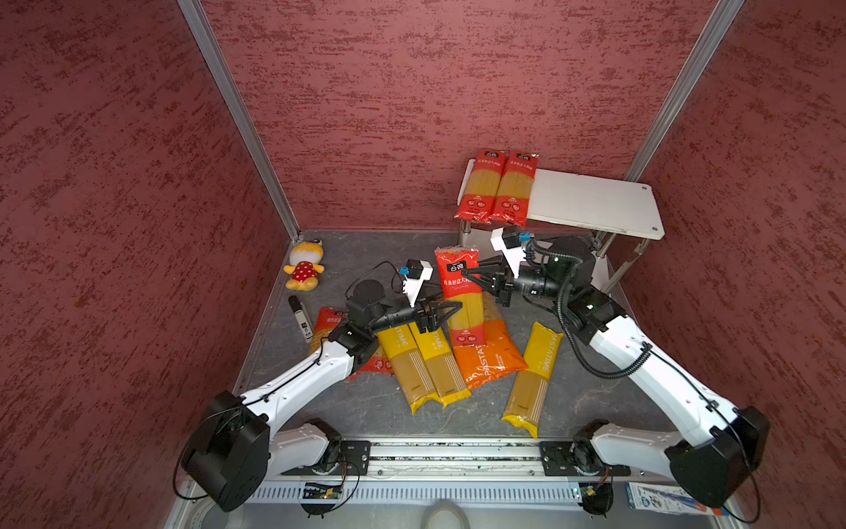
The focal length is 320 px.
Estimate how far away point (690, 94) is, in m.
0.84
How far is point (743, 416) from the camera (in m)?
0.40
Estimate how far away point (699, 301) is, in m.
0.81
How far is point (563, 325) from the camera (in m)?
0.52
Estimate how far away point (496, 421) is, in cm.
81.3
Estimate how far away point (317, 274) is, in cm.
106.3
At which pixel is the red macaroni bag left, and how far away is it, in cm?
(376, 361), 87.2 cm
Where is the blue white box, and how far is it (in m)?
(642, 497), 0.702 m
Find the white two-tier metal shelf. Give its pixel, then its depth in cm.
(599, 206), 132.7 cm
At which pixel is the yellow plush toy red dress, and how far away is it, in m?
(305, 267), 1.044 m
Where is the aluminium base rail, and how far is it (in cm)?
(416, 472), 74.2 cm
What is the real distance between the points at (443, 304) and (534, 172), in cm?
48.8
